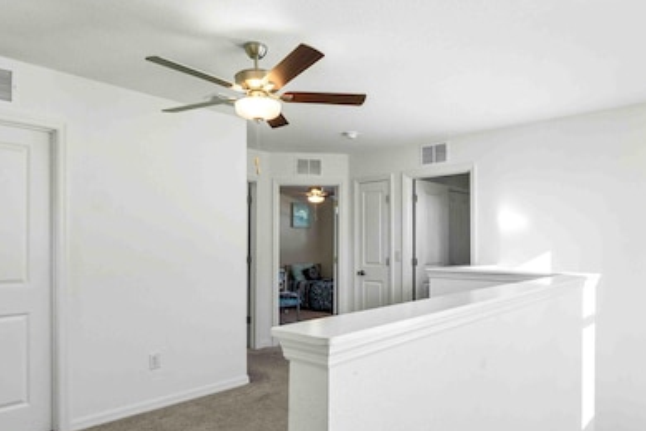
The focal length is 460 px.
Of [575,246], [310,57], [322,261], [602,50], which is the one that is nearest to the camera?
[310,57]

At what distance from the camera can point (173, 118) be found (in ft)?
12.6

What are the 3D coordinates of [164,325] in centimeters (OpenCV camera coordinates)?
(-125, 89, 369)

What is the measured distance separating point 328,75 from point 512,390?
232 centimetres

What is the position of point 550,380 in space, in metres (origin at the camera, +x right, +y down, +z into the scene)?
(1.11, 0.80, 2.11)

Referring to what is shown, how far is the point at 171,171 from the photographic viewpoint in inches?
150

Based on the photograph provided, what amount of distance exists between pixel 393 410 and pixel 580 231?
3474mm

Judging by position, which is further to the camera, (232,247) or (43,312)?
(232,247)

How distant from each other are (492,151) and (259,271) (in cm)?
295

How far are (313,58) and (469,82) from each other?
1581mm

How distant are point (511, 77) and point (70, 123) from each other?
121 inches

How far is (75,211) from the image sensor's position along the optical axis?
3.29 m

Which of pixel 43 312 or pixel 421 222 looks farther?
pixel 421 222

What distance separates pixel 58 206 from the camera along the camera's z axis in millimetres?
3233

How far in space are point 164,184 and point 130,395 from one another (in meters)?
1.63

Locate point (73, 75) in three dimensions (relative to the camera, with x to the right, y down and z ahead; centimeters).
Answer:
(-170, -95, 332)

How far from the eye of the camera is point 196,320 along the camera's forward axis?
12.8 feet

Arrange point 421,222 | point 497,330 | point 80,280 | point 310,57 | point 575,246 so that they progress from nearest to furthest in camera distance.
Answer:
point 497,330 < point 310,57 < point 80,280 < point 575,246 < point 421,222

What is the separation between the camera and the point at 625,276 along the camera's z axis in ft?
11.9

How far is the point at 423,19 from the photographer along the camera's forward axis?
7.94 feet

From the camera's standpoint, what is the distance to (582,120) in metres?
4.03

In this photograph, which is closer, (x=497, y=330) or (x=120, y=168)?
(x=497, y=330)

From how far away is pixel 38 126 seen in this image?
3197 millimetres
